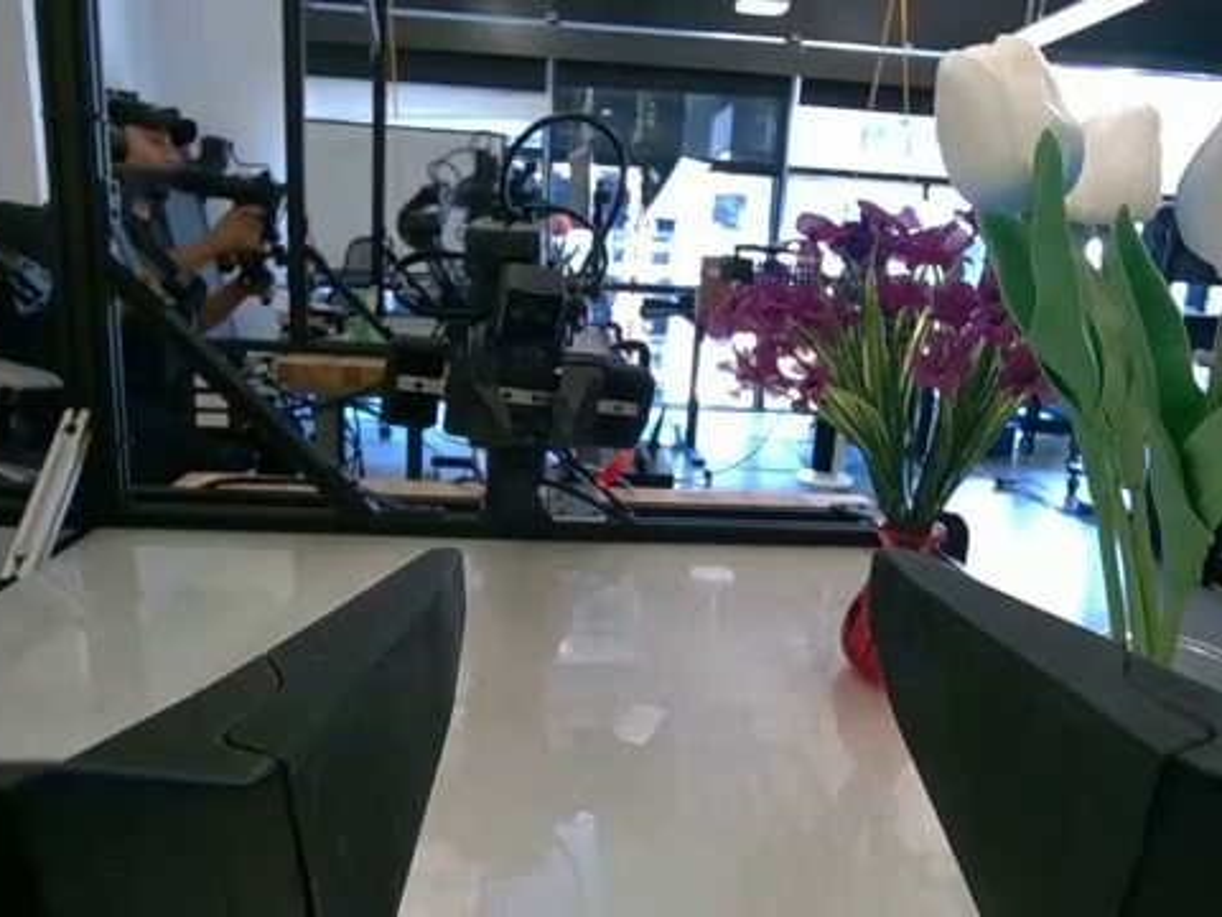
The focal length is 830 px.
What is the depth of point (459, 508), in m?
0.797
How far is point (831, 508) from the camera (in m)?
0.852
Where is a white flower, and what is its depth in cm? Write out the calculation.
Location: (1001, 103)
Edges: (962, 48), (1033, 190)
Apparent size = √((1033 - 962)² + (190 - 48)²) = 159 px
Real size ≈ 4.3 cm
Depth = focal length · real size / apparent size = 830 · 4.3 / 159 = 22.4 cm
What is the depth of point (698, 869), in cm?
35.7
